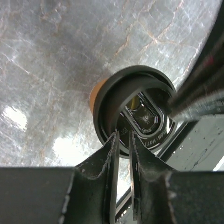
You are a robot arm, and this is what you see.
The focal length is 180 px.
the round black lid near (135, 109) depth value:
16 centimeters
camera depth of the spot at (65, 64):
23 centimeters
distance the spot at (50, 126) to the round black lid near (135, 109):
13 centimeters
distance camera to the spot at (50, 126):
24 centimeters
